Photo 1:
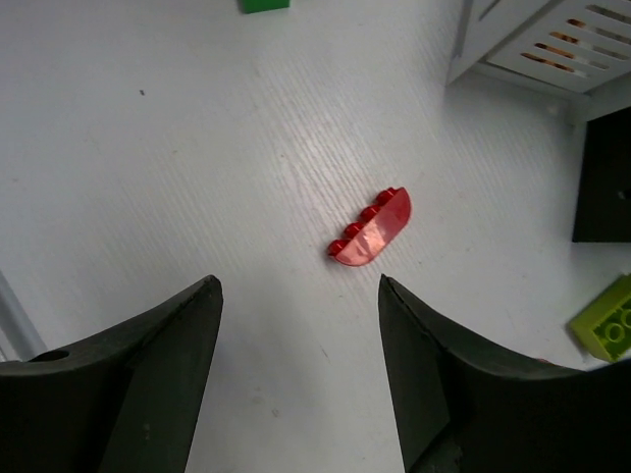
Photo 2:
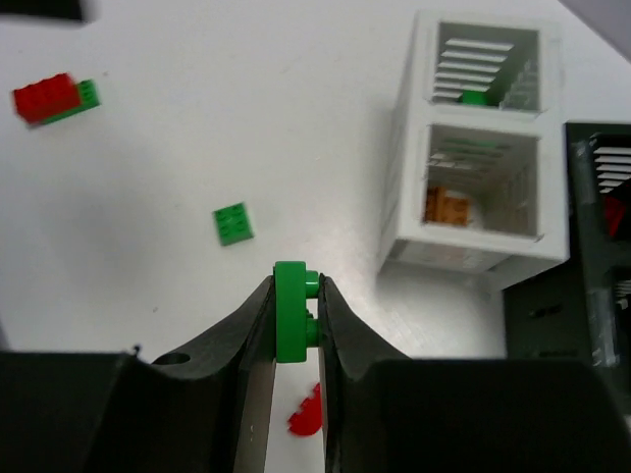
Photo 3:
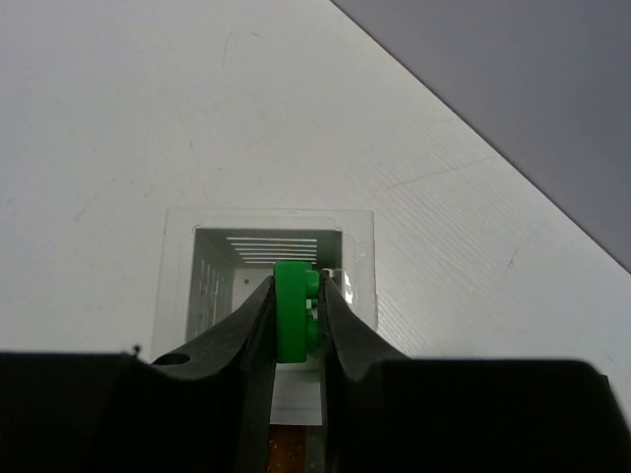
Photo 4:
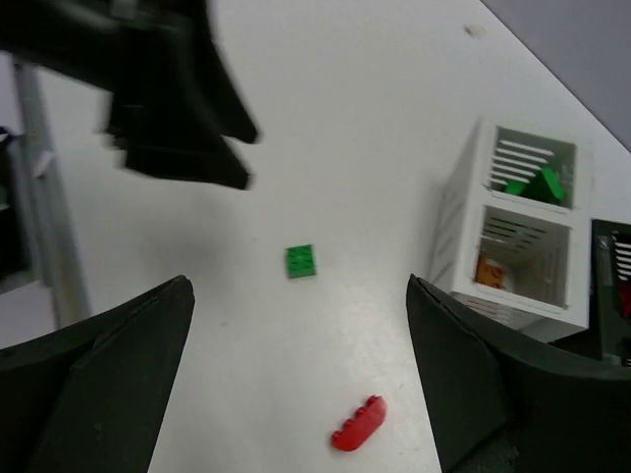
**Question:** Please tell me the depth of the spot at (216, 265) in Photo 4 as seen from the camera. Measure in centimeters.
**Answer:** 47.4 cm

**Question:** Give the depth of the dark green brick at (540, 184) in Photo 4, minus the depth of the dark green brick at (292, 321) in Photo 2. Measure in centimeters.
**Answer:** 25.5 cm

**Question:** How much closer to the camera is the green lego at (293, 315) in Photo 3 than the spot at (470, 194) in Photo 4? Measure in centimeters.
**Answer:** 22.9 cm

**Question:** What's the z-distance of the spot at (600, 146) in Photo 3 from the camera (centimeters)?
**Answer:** 27.4 cm

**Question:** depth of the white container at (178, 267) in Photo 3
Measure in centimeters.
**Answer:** 19.8 cm

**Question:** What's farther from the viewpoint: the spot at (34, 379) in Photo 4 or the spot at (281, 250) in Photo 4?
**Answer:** The spot at (281, 250) in Photo 4

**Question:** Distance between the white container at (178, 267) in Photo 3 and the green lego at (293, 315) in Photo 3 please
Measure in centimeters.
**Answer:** 9.5 cm

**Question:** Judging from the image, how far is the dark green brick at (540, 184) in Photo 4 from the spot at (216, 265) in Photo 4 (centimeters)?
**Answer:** 35.6 cm

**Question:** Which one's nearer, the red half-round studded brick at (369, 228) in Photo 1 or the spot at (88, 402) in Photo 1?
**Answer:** The spot at (88, 402) in Photo 1

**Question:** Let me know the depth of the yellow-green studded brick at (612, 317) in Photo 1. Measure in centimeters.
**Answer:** 28.7 cm

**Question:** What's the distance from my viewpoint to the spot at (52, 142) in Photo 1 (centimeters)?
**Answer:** 26.1 cm

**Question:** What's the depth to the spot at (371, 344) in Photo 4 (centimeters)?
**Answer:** 42.9 cm

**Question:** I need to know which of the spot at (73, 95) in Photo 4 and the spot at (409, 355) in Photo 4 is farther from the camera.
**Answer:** The spot at (73, 95) in Photo 4

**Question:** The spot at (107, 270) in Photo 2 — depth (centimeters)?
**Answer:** 39.6 cm

